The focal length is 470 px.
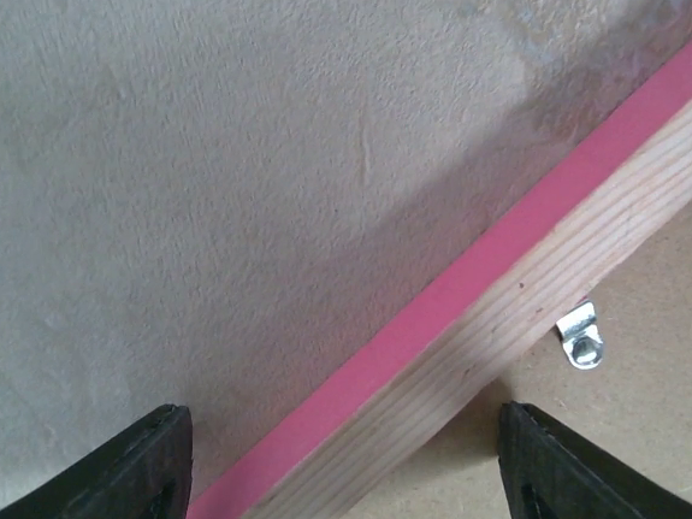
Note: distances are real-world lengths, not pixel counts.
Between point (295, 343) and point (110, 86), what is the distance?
0.196 ft

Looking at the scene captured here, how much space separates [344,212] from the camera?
94 millimetres

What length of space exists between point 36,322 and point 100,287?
1.4 cm

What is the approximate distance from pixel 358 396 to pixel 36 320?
0.064 metres

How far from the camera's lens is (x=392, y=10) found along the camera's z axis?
0.288 ft

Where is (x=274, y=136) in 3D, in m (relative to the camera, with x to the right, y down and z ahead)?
(-0.013, -0.023, 0.089)

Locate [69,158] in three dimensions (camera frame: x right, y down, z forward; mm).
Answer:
(-51, -18, 85)

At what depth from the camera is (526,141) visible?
0.312 ft

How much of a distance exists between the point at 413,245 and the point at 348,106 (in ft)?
0.099

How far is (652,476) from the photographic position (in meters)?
0.104

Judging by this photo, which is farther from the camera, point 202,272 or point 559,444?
point 202,272

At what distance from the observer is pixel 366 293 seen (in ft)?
0.319

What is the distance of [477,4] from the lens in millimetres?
90

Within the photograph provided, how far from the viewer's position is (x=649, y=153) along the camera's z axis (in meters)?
0.082

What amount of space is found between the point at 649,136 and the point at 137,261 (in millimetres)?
96

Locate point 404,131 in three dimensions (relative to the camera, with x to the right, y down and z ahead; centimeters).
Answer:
(1.2, -2.5, 9.3)

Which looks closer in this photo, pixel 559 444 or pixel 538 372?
pixel 559 444

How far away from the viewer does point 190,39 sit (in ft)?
0.275

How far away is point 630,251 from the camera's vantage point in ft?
0.277
